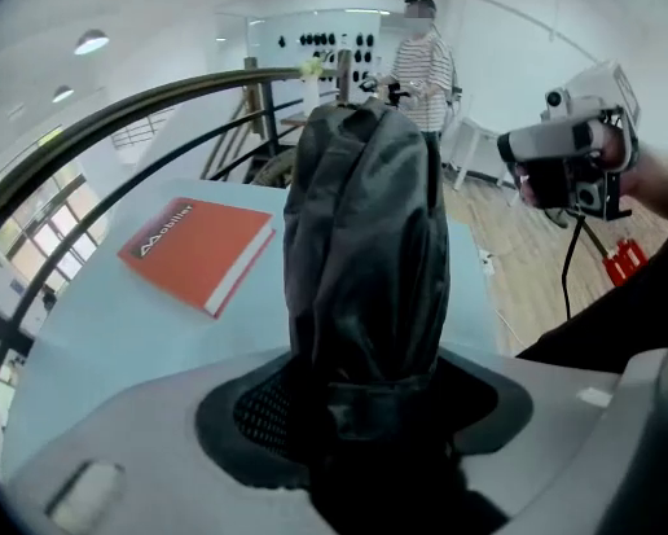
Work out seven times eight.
56
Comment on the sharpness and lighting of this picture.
The room is brightly lit, but the picture is somewhat soft and has strong wide-angle distortion.
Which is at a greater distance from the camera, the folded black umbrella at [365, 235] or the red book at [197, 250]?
the red book
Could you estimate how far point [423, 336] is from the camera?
8.6 cm
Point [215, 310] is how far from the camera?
23.3 cm
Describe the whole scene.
A bundle of black fabric that looks like a folded umbrella stands upright in front of the camera, with an orange-red book lying on a pale blue table beside it. On the right, a hand holds a grey and black handheld device. Behind the table are a dark curved railing, a wooden floor and a person in a striped top.
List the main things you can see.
Black folded fabric item, orange-red book, pale blue table, dark railing, handheld device, person
